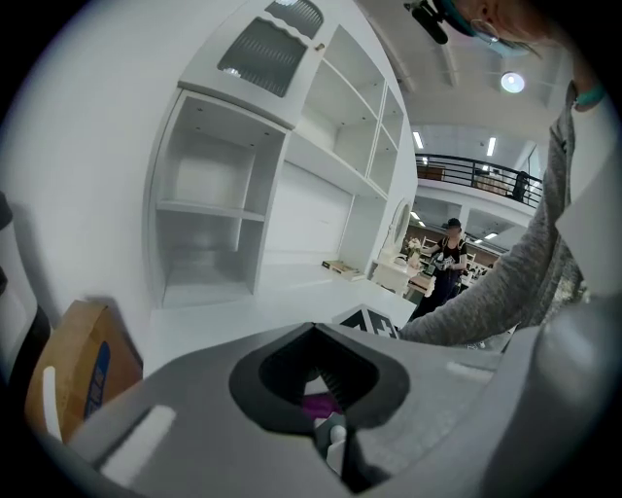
Tell me if the spot at (381, 227) is nearer to the camera than 200 centimeters.
Answer: Yes.
Quick check: how far is the spot at (181, 208) from the spot at (381, 227)? Report lengths in centimetres.
Answer: Approximately 94.0 centimeters.
What distance separates the spot at (311, 299) from the spot at (194, 282)? Report lengths in centimetres.
Answer: Approximately 40.5 centimeters.
What's the camera depth reading for the spot at (381, 266)? Report lengths in centimetres.
Answer: Approximately 152.5 centimeters.
I'd like the distance from the camera to the spot at (181, 208). Report lengths in centimetres.
Answer: Approximately 24.3 centimeters.
Tell me whether the spot at (311, 299) is closer to the camera than the spot at (194, 282).
Answer: No.
